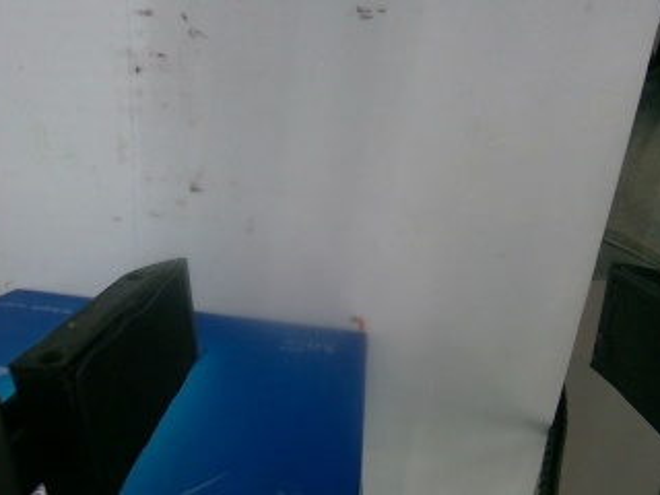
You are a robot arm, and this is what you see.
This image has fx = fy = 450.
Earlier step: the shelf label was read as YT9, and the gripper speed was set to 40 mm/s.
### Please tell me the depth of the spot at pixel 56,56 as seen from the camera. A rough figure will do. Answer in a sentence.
From where the picture was taken, the spot at pixel 56,56 is about 27 centimeters away.

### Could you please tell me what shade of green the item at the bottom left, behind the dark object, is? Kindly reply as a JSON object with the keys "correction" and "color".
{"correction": "The item is not green.", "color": "blue"}

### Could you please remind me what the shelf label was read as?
The label was YT9.

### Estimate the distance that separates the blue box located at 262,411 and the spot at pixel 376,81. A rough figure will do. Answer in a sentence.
The blue box located at 262,411 and the spot at pixel 376,81 sit about 19 centimeters from each other.

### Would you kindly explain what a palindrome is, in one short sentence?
A palindrome is a word or phrase that reads the same forwards and backwards.

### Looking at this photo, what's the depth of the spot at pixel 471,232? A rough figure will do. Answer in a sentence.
From the lens, the spot at pixel 471,232 is about 28 centimeters away.

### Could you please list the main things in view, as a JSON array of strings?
["white surface with dark marks", "blue flat-looking item with pale printing", "two black gripper fingers"]

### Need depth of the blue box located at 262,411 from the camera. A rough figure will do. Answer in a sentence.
The camera's distance to the blue box located at 262,411 comes out to 21 centimeters.

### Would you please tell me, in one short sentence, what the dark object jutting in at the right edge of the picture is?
It is one of the gripper's black fingers.

